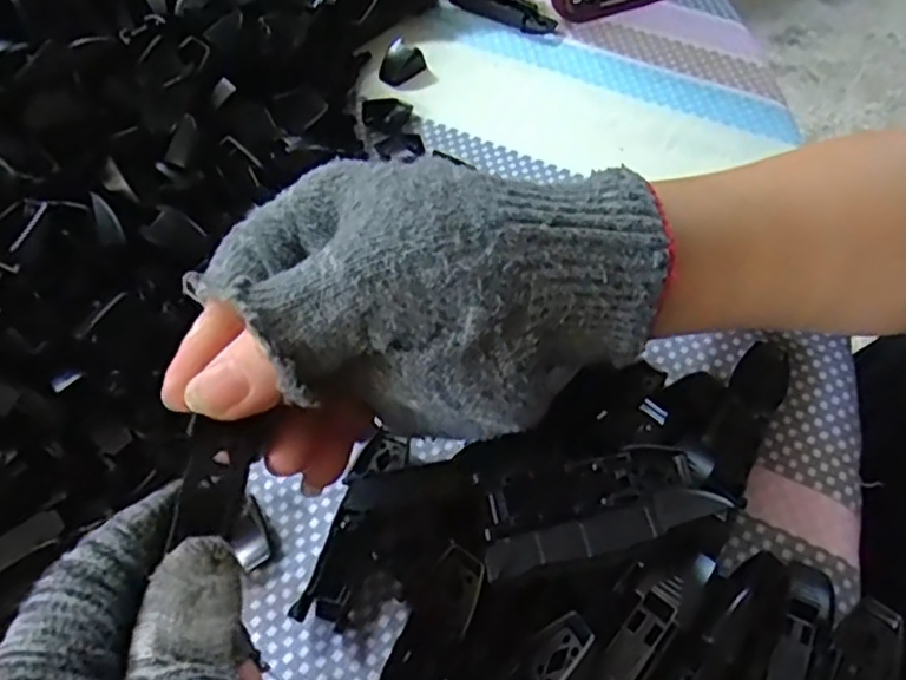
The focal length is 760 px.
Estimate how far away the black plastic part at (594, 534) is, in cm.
20.5
